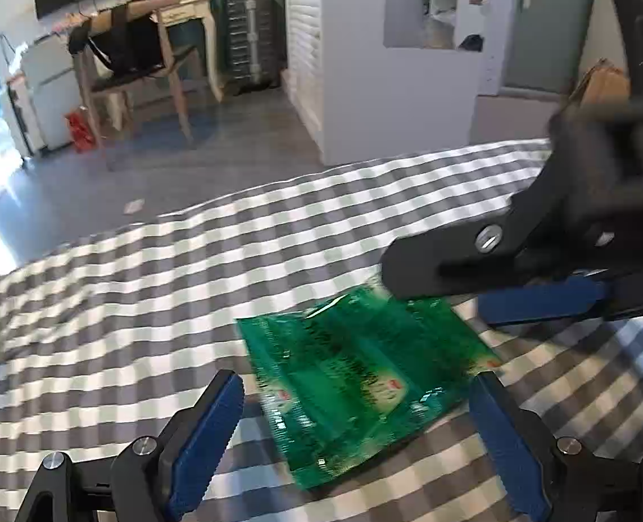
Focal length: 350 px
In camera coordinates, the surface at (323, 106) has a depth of 108.9 centimetres.
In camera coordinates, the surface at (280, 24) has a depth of 172.3 centimetres.
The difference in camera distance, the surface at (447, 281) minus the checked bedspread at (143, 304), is -7.5 centimetres.
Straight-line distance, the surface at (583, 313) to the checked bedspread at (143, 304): 20.7 centimetres.
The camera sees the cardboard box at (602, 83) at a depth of 17.6 centimetres.
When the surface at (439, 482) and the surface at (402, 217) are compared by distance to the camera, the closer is the surface at (439, 482).
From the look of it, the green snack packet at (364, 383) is 11.8 centimetres from the camera.
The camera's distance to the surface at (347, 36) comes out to 91.6 centimetres.
